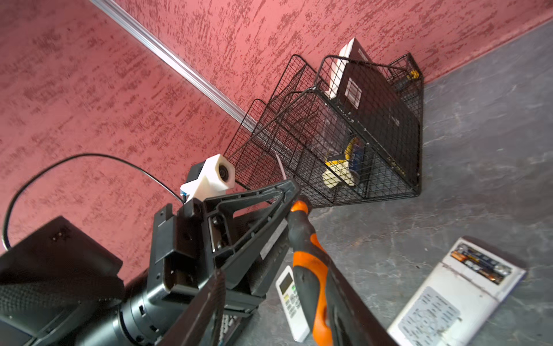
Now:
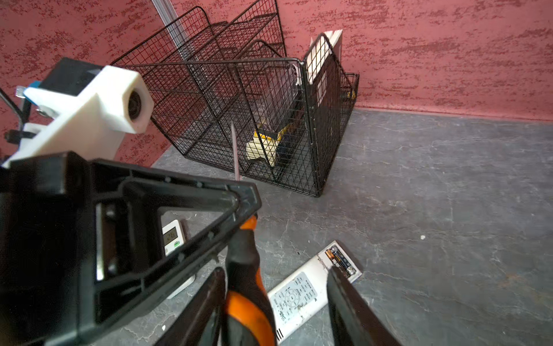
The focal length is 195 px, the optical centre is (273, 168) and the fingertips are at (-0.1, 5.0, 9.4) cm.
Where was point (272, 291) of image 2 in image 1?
[398, 317]
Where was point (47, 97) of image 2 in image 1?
[188, 186]
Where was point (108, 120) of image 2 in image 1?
[213, 186]
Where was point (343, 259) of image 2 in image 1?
[482, 258]
